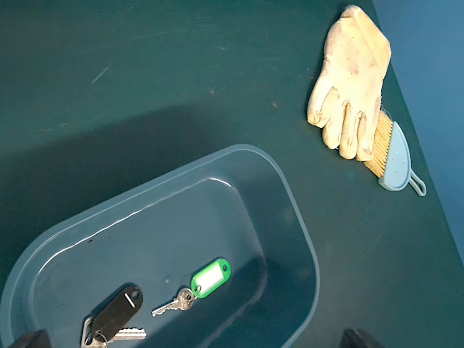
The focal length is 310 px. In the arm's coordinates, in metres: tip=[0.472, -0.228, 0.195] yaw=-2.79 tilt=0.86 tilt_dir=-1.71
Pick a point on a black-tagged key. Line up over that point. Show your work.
Black-tagged key: at (123, 307)
Going straight down, the gripper lands at: (88, 275)
Error right in the picture ~ 0.030 m
Error up in the picture ~ -0.024 m
Picture right, in the arm's axes = (cos(yaw), sin(yaw)) = (cos(-2.79), sin(-2.79)) = (-0.939, -0.344)
Picture up, in the arm's axes = (-sin(yaw), cos(yaw)) = (0.344, -0.939)
Move = error right * picture right + error up * picture up = 0.030 * (-0.939, -0.344) + (-0.024) * (0.344, -0.939) = (-0.036, 0.012) m
New position = tip + move = (0.472, -0.228) + (-0.036, 0.012) = (0.436, -0.216) m
Length of the move = sqrt((-0.036)**2 + 0.012**2) = 0.038 m
Lined up to begin with (within 0.02 m)? 0.038 >= 0.02, so no
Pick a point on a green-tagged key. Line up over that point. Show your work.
Green-tagged key: at (214, 274)
Going straight down, the gripper lands at: (88, 275)
Error right in the picture ~ 0.119 m
Error up in the picture ~ -0.004 m
Picture right, in the arm's axes = (cos(yaw), sin(yaw)) = (cos(-2.79), sin(-2.79)) = (-0.939, -0.344)
Picture up, in the arm's axes = (-sin(yaw), cos(yaw)) = (0.344, -0.939)
Move = error right * picture right + error up * picture up = 0.119 * (-0.939, -0.344) + (-0.004) * (0.344, -0.939) = (-0.113, -0.037) m
New position = tip + move = (0.472, -0.228) + (-0.113, -0.037) = (0.359, -0.265) m
Length of the move = sqrt((-0.113)**2 + (-0.037)**2) = 0.119 m
Lined up to begin with (within 0.02 m)? 0.119 >= 0.02, so no
